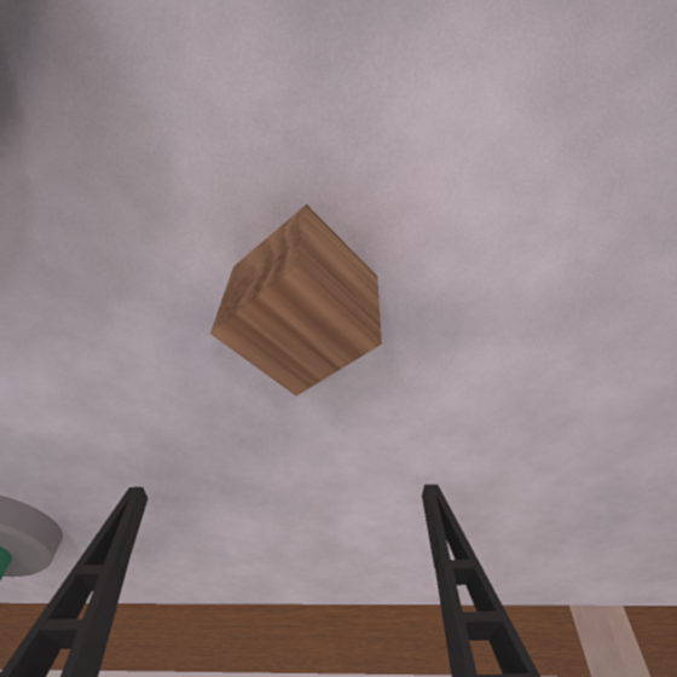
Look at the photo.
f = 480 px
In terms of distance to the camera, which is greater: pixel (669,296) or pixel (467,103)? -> Pixel (669,296).
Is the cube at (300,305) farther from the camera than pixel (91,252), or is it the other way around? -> Pixel (91,252).
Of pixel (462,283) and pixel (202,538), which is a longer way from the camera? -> Pixel (202,538).
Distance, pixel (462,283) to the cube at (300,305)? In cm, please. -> Approximately 7.7 centimetres.
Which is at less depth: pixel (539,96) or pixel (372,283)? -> Pixel (539,96).
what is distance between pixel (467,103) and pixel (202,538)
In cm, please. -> Approximately 33.0 centimetres.
